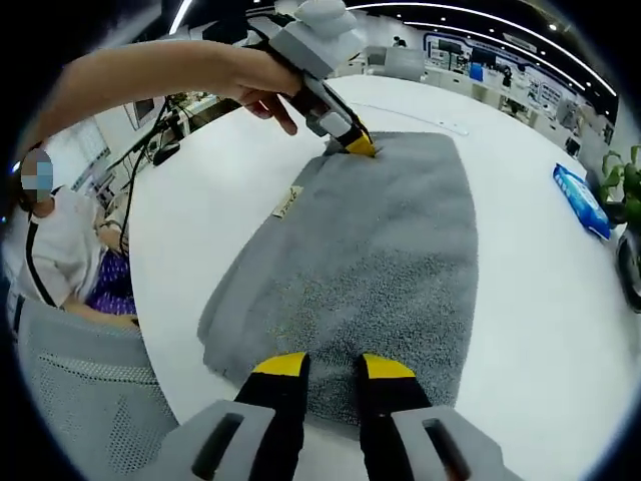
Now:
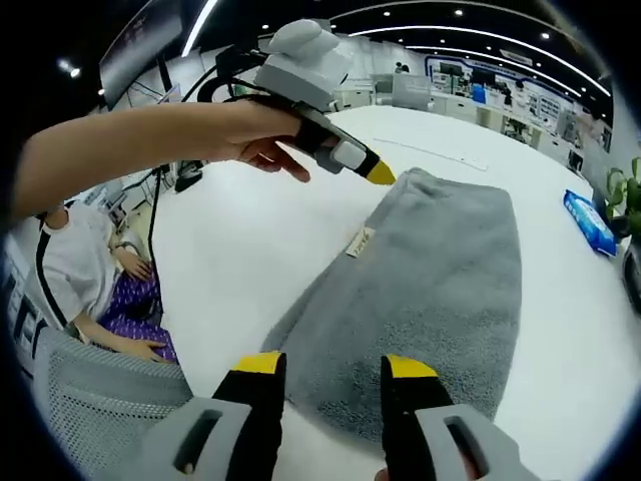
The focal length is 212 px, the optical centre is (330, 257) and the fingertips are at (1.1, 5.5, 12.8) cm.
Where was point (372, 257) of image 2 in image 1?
[299, 214]
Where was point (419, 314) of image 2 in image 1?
[353, 269]
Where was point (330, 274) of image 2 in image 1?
[258, 236]
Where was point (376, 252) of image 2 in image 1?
[303, 208]
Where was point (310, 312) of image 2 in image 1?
[240, 278]
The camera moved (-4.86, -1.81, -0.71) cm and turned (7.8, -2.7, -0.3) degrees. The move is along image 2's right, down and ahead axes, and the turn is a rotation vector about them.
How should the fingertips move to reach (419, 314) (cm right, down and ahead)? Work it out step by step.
Match in image 1: (353, 269)
Lens distortion: too large to triangulate
Depth ≈ 15.3 cm
Right of the camera ≈ 7.0 cm
Down from the camera ≈ 4.5 cm
Offset = (right, down, depth) - fingertips = (7.0, 4.5, 15.3) - (1.1, 5.5, 12.8) = (5.9, -1.0, 2.5) cm
Between the fingers? no
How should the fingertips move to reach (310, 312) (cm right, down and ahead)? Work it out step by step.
Match in image 1: (240, 278)
Lens distortion: too large to triangulate
Depth ≈ 17.2 cm
Right of the camera = (x - centre x) · depth / focal length = (310 - 330) · 17.2 / 212 = -1.6 cm
Down from the camera = (y - centre y) · depth / focal length = (312 - 257) · 17.2 / 212 = 4.5 cm
Offset = (right, down, depth) - fingertips = (-1.6, 4.5, 17.2) - (1.1, 5.5, 12.8) = (-2.7, -1.0, 4.4) cm
Between the fingers? no
